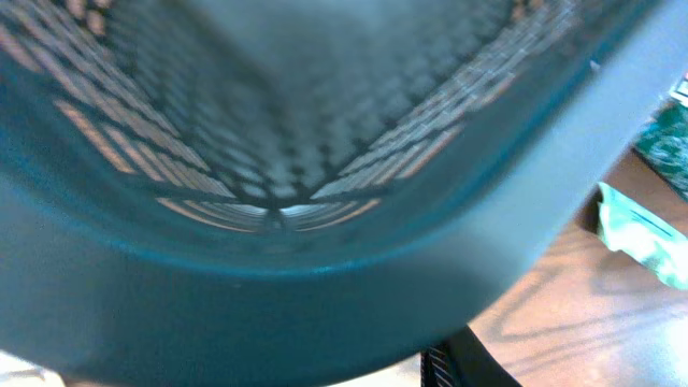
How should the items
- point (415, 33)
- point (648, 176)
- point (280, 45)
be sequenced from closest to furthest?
point (280, 45) < point (415, 33) < point (648, 176)

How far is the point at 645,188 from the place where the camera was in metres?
0.427

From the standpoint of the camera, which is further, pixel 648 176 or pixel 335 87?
pixel 648 176

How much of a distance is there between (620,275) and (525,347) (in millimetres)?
153

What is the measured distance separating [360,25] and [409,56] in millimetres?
57

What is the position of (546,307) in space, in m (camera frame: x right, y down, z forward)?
(0.215, 0.123, 0.373)

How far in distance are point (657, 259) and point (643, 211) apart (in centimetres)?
5.5

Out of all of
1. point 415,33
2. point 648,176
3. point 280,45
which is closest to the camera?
point 280,45

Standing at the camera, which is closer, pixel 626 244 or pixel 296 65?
pixel 296 65

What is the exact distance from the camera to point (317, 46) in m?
0.333

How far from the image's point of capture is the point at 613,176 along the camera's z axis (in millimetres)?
419

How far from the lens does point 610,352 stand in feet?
1.257

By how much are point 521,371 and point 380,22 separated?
38.2 centimetres

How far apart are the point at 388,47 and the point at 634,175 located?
1.135 ft

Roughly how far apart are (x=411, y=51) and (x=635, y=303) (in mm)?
386

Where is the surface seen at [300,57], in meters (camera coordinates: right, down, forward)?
(-0.044, -0.130, 0.332)

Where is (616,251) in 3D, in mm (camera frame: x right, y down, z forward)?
(316, 67, 405)

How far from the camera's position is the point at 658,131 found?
39.7cm

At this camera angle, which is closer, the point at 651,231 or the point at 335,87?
the point at 335,87

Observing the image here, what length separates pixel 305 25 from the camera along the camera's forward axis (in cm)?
32.7

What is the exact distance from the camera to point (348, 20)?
0.335 meters

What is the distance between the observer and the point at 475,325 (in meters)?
0.352

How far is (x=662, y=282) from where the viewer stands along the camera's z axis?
41.3 cm
